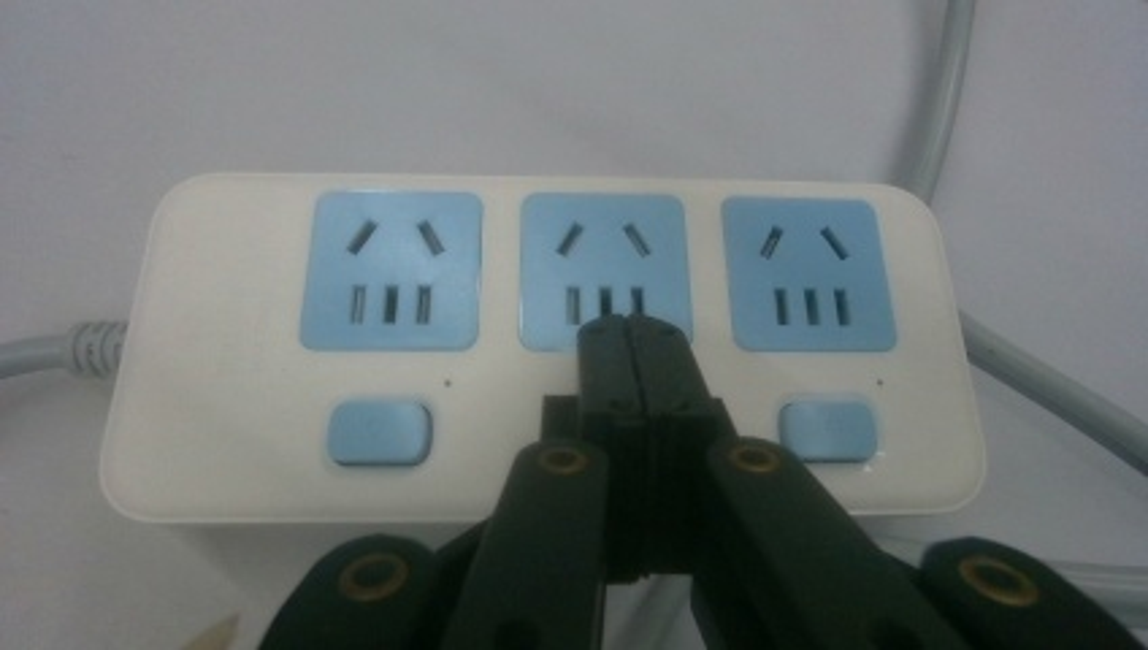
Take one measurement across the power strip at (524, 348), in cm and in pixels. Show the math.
Physical span ≈ 16.3 cm
Edges: (125, 348), (965, 348)
Span in pixels = 965 - 125 = 840 px
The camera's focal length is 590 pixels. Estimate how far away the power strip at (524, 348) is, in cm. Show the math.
Distance from the camera = focal length * physical span / span in pixels = 590 * 16.3 / 840 = 11.4 cm
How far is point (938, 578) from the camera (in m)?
0.055
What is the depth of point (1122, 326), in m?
0.154
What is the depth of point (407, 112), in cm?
16.3
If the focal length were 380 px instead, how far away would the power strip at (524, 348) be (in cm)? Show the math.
Distance from the camera = focal length * physical span / span in pixels = 380 * 16.3 / 840 = 7.4 cm
